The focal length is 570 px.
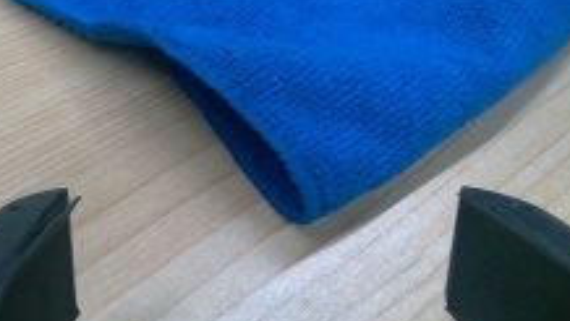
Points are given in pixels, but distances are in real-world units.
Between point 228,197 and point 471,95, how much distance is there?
65mm

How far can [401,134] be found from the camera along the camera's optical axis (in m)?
0.137

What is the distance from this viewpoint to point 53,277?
0.268ft

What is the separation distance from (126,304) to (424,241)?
2.85 inches

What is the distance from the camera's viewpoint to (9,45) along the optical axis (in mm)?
165

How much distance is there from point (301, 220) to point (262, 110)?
0.027 m

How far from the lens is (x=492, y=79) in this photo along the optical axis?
0.503 feet

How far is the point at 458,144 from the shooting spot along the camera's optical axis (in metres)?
0.161

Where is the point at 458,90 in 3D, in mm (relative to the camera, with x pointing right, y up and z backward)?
(42, 17, -147)

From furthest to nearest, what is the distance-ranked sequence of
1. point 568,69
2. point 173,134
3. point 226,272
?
point 568,69, point 173,134, point 226,272

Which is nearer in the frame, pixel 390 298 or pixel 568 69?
pixel 390 298

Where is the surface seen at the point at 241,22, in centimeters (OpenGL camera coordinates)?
(-1.3, 4.1, -16.9)

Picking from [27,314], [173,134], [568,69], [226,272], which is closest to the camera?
[27,314]

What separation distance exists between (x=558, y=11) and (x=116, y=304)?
142 mm

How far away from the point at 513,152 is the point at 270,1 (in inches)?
3.18

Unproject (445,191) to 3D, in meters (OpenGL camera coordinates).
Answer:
(0.040, -0.008, -0.151)

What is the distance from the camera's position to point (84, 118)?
152 mm

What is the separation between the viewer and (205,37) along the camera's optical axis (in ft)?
0.472

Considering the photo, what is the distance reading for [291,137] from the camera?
0.431ft

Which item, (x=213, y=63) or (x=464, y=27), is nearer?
(x=213, y=63)

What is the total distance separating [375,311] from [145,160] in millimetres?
68

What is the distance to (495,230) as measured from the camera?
91 mm

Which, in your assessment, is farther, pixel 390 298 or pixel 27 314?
pixel 390 298
